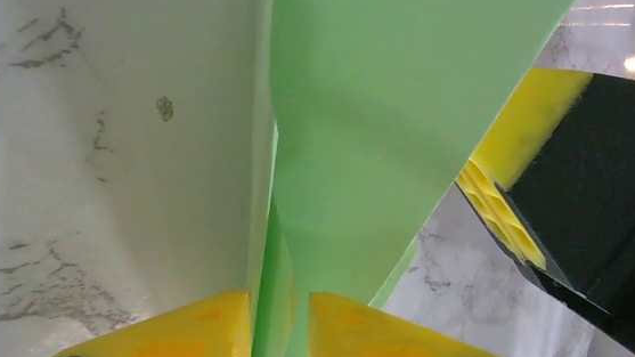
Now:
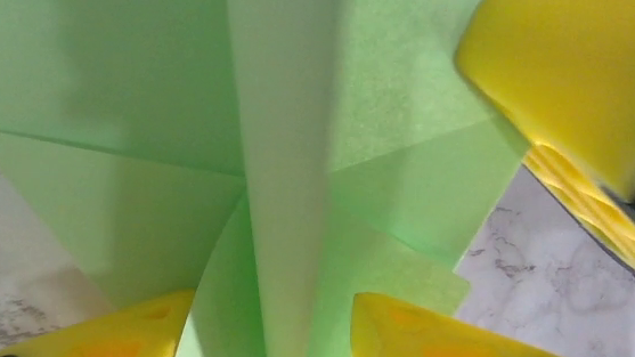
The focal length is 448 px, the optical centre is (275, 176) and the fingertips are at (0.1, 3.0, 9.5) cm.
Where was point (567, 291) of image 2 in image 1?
[470, 305]
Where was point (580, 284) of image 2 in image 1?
[479, 300]
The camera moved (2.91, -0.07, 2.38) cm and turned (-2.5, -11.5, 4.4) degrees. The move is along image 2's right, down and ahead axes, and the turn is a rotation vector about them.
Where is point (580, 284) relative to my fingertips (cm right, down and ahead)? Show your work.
Same point in image 1: (479, 300)
Lens distortion: small, but there's too little parallax to triangulate reliably
Depth by eye ≈ 20.3 cm
Right of the camera ≈ 14.0 cm
Down from the camera ≈ 5.0 cm
From the fingertips = (right, down, depth) - fingertips = (14.0, 5.0, 20.3) - (0.1, 3.0, 9.5) = (13.9, 2.0, 10.8) cm
Would closing now pinch that exact spot? no
